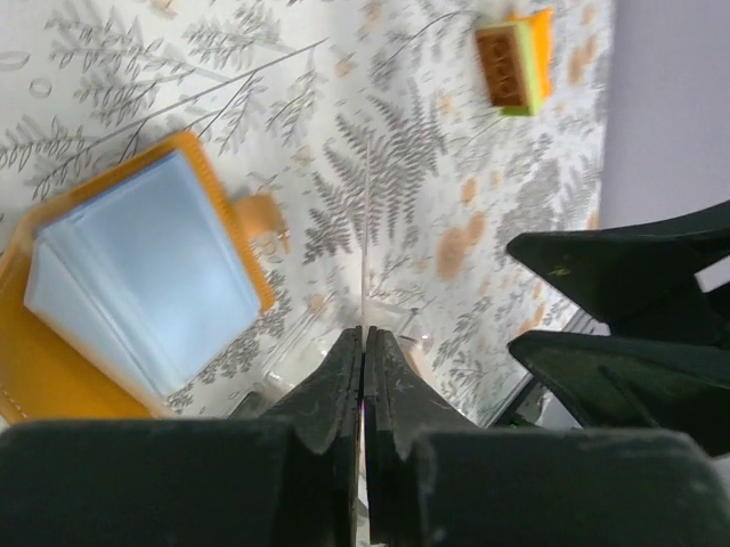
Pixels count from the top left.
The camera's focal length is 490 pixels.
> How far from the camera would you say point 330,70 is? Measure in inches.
10.9 inches
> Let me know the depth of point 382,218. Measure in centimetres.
33.9 centimetres
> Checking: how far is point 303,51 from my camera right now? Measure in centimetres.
26.1 centimetres
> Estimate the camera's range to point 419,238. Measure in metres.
0.377 metres
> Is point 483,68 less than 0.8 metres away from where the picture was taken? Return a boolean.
true
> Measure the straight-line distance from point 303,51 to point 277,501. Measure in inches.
10.4 inches
